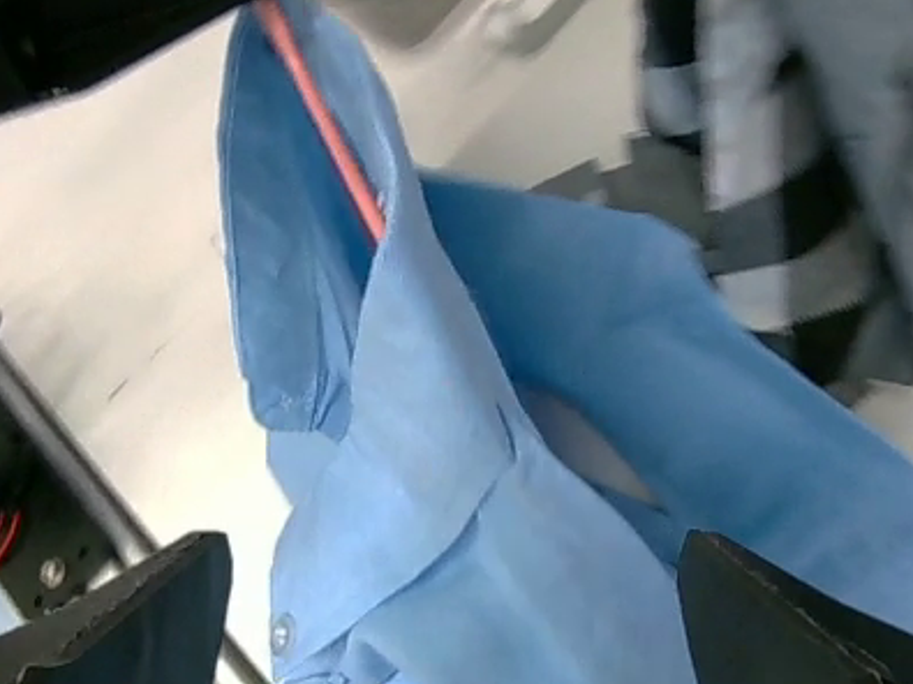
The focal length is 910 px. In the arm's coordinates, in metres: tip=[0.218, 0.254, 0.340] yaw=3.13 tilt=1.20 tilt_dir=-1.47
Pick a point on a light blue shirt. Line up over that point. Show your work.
Light blue shirt: pixel (454, 574)
Going straight down, the gripper lands at: (641, 669)
Offset right in the picture ≈ -0.015 m
Offset up in the picture ≈ 0.006 m
Picture right, in the arm's axes = (cos(yaw), sin(yaw)) = (cos(3.13), sin(3.13)) = (-1.000, 0.012)
Picture up, in the arm's axes = (-sin(yaw), cos(yaw)) = (-0.012, -1.000)
Move = offset right * picture right + offset up * picture up = -0.015 * (-1.000, 0.012) + 0.006 * (-0.012, -1.000) = (0.015, -0.006) m
Target = tip + move = (0.218, 0.254) + (0.015, -0.006) = (0.233, 0.248) m
Distance to move = sqrt(0.015^2 + (-0.006)^2) = 0.016 m
Already lined up (within 0.02 m)? 0.016 < 0.02, so yes
